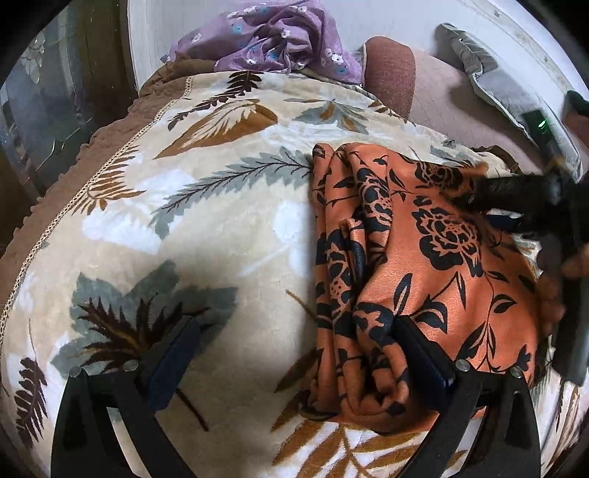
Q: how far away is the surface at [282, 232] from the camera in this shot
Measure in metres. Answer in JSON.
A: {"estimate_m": 0.174}
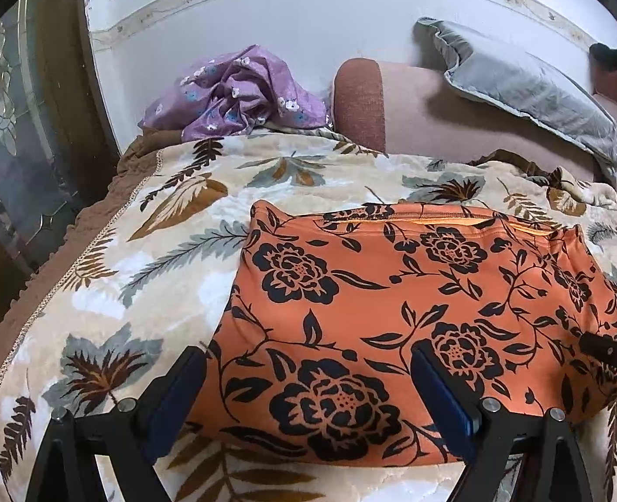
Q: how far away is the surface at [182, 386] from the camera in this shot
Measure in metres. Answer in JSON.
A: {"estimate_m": 0.081}
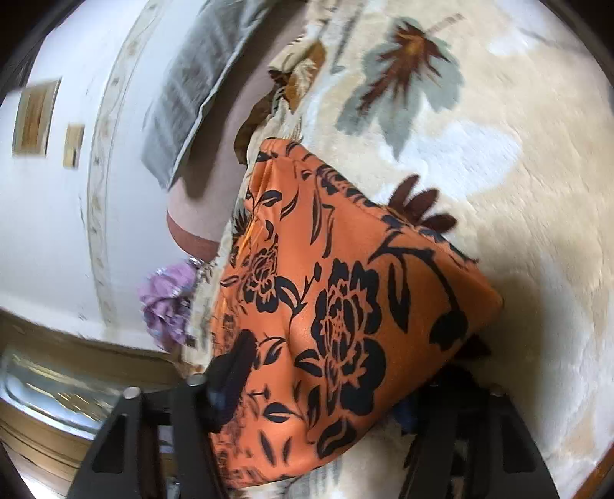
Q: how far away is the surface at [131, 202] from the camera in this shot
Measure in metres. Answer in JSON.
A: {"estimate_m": 0.665}
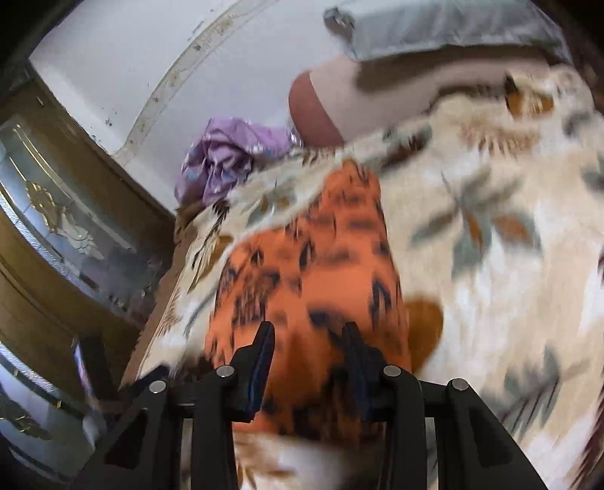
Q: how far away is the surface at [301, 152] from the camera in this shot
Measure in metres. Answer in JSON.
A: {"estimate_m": 0.502}
